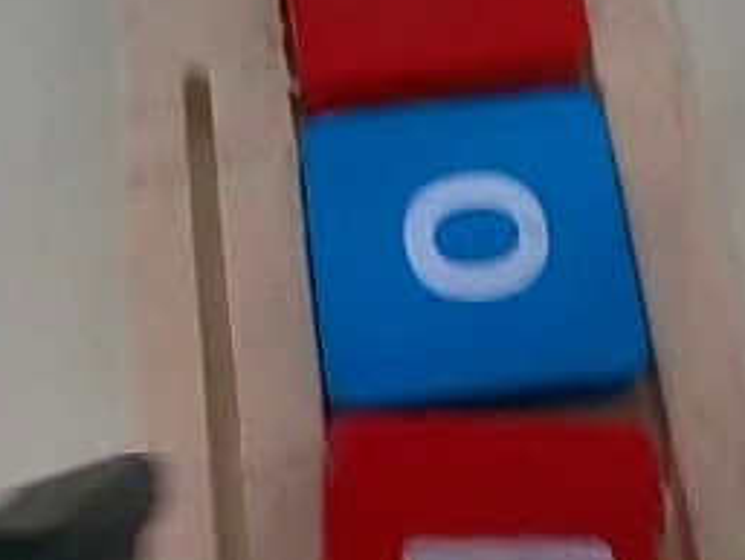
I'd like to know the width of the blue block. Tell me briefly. Around 1.2 inches, I'd say.
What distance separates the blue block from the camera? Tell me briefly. Roughly 4.5 inches from the viewpoint.
